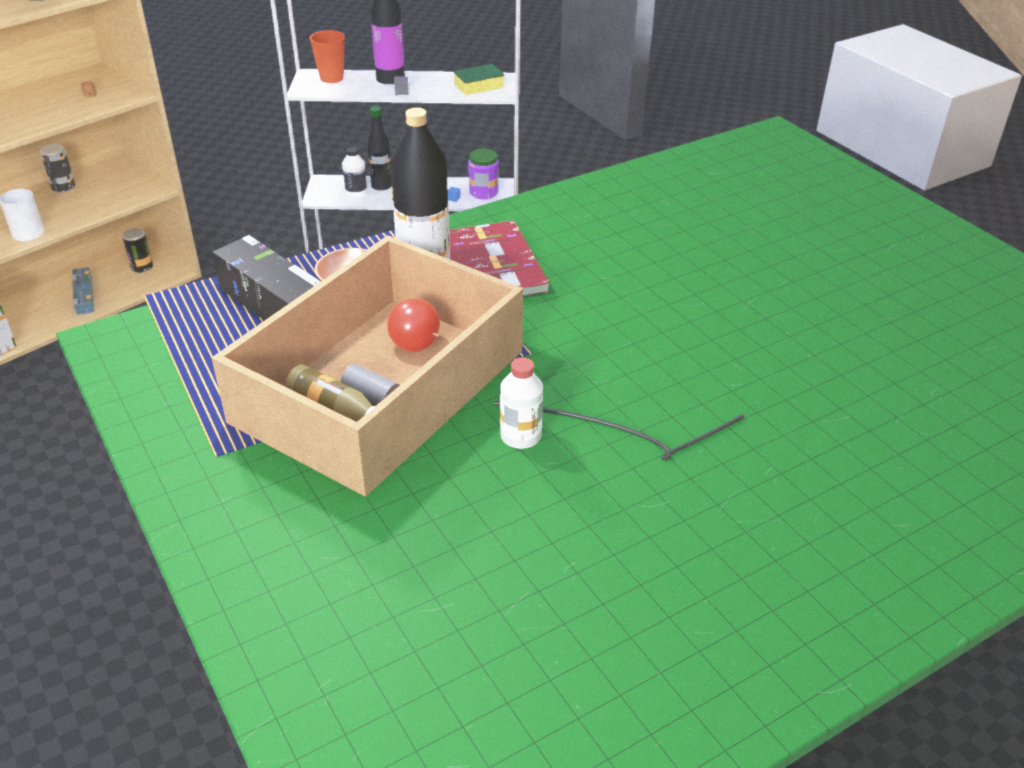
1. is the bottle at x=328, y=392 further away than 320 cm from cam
no
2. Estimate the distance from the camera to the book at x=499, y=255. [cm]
180 cm
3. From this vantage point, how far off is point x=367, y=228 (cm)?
335 cm
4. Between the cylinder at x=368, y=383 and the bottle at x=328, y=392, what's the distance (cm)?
6 cm
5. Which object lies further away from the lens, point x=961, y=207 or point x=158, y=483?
point x=961, y=207
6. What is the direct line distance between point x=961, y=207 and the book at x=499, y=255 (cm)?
231 cm
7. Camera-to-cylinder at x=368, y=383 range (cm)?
150 cm
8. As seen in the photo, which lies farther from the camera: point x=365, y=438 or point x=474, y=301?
point x=474, y=301
